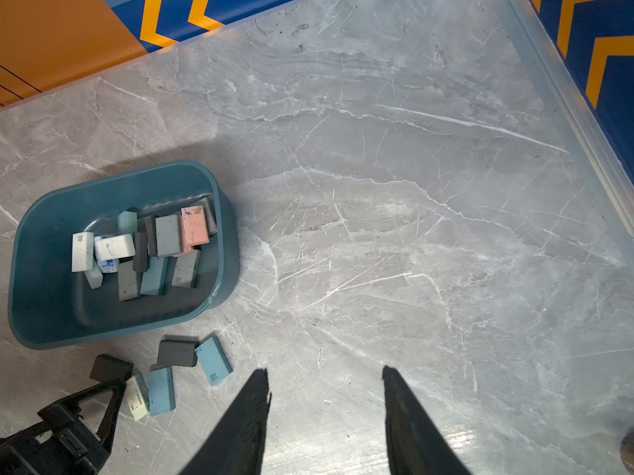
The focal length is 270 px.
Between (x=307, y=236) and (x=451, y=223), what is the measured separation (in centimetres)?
17.2

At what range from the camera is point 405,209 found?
31.9 cm

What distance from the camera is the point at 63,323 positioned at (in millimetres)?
331

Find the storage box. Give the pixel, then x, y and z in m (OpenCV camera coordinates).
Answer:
(35, 230), at (-0.331, -0.008, 0.326)

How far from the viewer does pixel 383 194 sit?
0.33 m

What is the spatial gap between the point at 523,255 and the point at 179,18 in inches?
22.65

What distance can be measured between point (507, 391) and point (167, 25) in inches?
25.60

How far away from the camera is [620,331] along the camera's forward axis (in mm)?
262

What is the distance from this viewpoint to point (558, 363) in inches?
10.44

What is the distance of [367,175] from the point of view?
13.16 inches

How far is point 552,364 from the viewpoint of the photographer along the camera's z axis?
0.27 meters

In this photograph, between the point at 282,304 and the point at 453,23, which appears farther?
the point at 453,23

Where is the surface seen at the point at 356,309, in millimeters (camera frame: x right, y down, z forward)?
(45, 77, 306)

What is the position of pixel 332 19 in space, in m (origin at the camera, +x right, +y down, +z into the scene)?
(0.024, -0.300, 0.388)

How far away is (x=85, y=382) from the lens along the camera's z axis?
1.114ft

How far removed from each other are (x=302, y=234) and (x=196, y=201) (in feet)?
0.47

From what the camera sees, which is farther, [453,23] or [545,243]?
[453,23]

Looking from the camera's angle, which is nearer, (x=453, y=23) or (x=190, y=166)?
(x=190, y=166)
